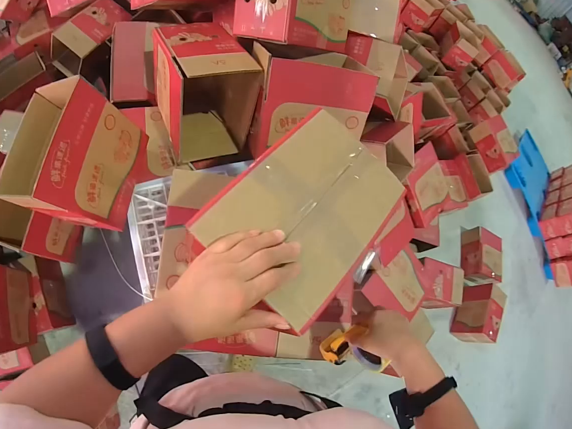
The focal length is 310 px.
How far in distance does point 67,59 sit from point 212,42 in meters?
0.74

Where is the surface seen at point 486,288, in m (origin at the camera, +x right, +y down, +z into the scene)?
(1.192, 0.372, 1.461)

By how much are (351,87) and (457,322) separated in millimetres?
1498

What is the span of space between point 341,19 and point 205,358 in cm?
133.4

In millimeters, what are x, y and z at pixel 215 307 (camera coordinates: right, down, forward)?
(-64, 86, 268)

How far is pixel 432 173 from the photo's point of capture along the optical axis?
4.079 ft

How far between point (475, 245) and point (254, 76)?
5.496 ft

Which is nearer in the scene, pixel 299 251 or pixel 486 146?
pixel 299 251

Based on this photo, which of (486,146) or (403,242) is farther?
(486,146)

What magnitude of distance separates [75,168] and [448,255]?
6.617 ft

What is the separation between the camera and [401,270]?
1.08m

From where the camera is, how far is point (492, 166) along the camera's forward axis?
1.60 m

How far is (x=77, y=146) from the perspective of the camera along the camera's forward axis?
0.48m

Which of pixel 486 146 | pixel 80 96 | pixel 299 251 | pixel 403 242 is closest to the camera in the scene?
pixel 299 251

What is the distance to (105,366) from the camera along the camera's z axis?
0.22 m

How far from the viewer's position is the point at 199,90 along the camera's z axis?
914mm

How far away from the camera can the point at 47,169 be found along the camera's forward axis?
419mm

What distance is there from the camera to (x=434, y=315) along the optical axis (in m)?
1.72

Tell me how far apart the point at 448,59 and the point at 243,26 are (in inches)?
76.34

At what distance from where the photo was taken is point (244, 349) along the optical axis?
563 millimetres

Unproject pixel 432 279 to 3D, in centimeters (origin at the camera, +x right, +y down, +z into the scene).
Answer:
(65.9, 26.1, 122.1)

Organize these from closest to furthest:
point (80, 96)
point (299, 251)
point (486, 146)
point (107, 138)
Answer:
point (299, 251) < point (80, 96) < point (107, 138) < point (486, 146)

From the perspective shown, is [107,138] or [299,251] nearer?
[299,251]
